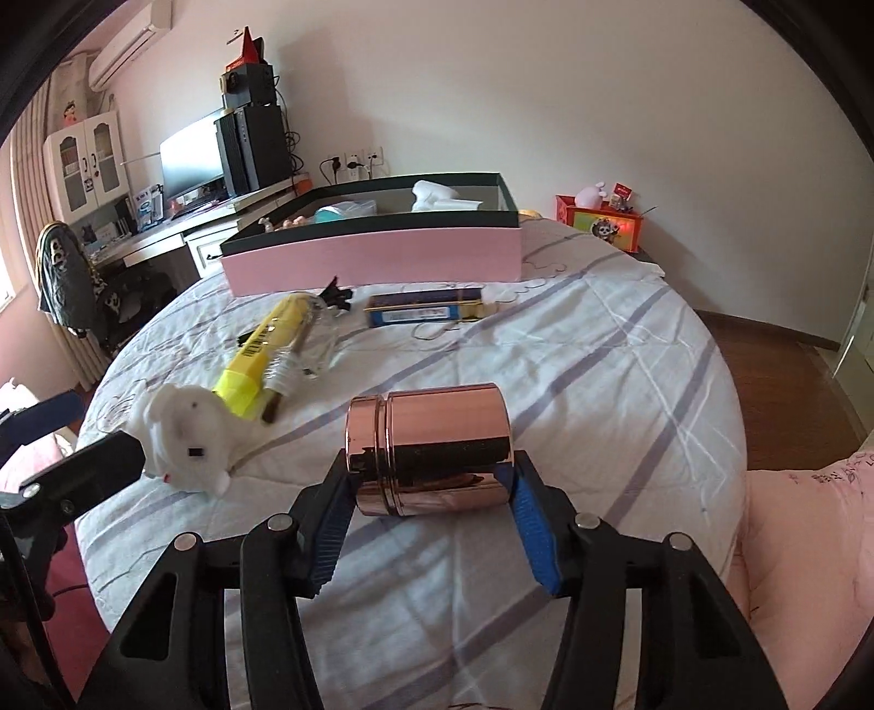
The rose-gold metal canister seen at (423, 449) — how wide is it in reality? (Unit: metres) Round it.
0.05 m
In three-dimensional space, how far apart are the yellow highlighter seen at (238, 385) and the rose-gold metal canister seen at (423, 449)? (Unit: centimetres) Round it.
12 cm
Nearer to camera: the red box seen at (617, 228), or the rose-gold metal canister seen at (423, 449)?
the rose-gold metal canister
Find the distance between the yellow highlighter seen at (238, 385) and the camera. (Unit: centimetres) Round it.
16 cm
